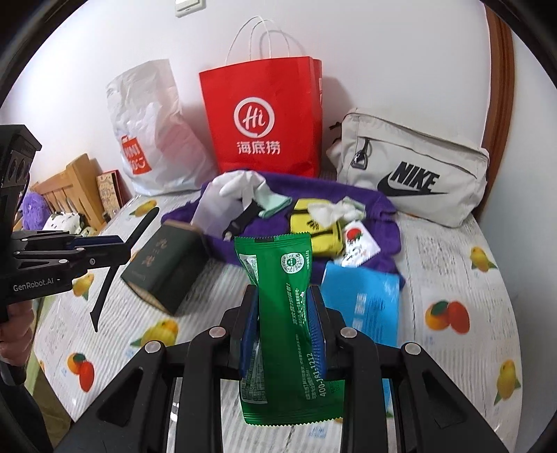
Question: Which object has the greater depth, the green snack packet located at (279, 279) or the surface at (260, 170)?
(1) the green snack packet located at (279, 279)
(2) the surface at (260, 170)
Answer: 2

Question: Using depth, how far is the strap located at (107, 285) from the green snack packet located at (279, 279)?
(1) 15 cm
(2) 26 cm
Answer: 1

Question: The strap located at (107, 285) — depth?
(1) 23 cm
(2) 14 cm
Answer: 2

Question: i need the depth for the surface at (194, 129)
(1) 37 cm
(2) 26 cm
(3) 51 cm
Answer: 3

Question: What distance is the surface at (348, 182) from the camera at?
(1) 186 cm
(2) 87 cm
(3) 398 cm
(4) 40 cm
Answer: 4

Question: distance from camera to the surface at (170, 192)?
(1) 103 cm
(2) 217 cm
(3) 459 cm
(4) 49 cm
Answer: 4

Question: Tell me how far into the scene the surface at (128, 84) sits, measured from the camera.
(1) 26 cm
(2) 3 cm
(3) 7 cm
(4) 13 cm
Answer: 1

